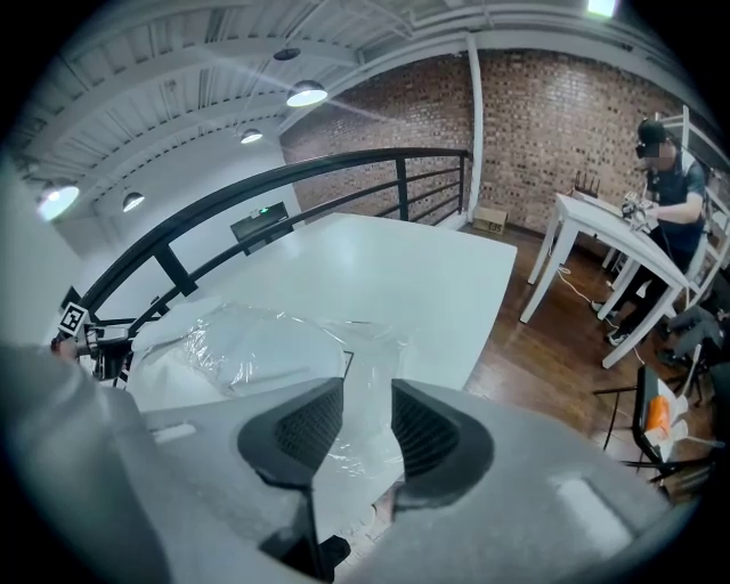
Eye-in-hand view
Is the bag located at (262, 342) nearer to the point the photo was taken from than the point at (367, 222)?
a. No b. Yes
b
Distance from the point at (438, 154) to the bag located at (262, 342)?
a. 1.92 m b. 1.30 m
a
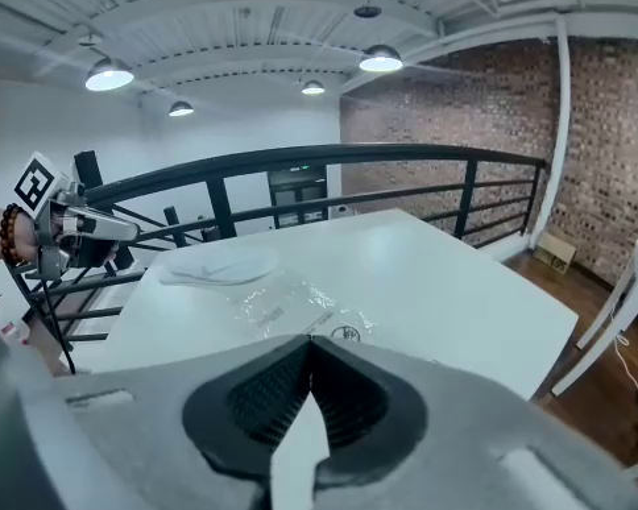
Is the point at (351, 179) nearer to the point the photo was taken from than the crinkled bag located at (298, 299)?
a. No b. Yes
a
Distance from the black railing located at (285, 168) to the point at (351, 179)?
a. 1.40 m b. 2.72 m c. 5.28 m
c
